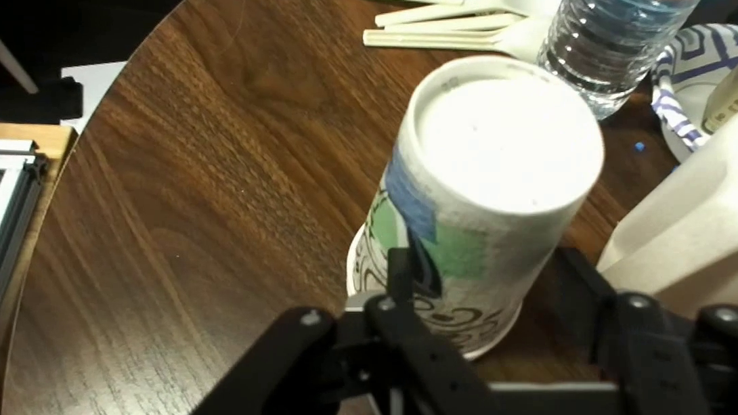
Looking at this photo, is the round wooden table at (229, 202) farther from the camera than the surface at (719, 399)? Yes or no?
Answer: yes
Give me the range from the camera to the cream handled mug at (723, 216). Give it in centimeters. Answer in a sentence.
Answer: Its depth is about 17.6cm.
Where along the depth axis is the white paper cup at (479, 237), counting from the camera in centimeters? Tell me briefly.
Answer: Estimated at 13.4cm.
